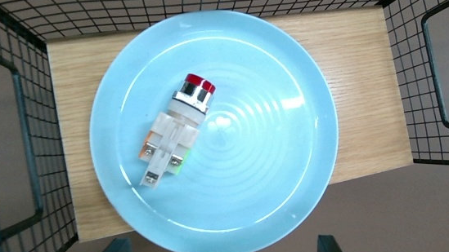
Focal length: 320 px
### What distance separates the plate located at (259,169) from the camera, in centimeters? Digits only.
25

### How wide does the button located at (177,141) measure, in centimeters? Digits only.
3

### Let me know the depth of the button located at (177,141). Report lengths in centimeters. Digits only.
21

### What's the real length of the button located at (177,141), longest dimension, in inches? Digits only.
3

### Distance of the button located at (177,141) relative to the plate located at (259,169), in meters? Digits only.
0.08

